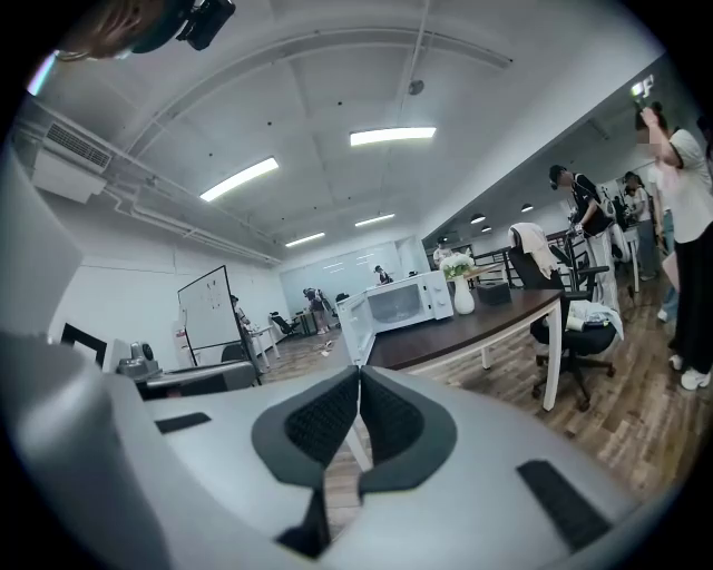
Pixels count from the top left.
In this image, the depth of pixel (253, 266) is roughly 15.9 feet.
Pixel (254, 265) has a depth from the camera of 16.1 feet.
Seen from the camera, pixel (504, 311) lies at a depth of 2.1 feet.
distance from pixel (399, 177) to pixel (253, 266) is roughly 17.2 feet
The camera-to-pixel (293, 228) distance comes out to 18.1 feet.
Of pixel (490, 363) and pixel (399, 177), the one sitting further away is pixel (399, 177).
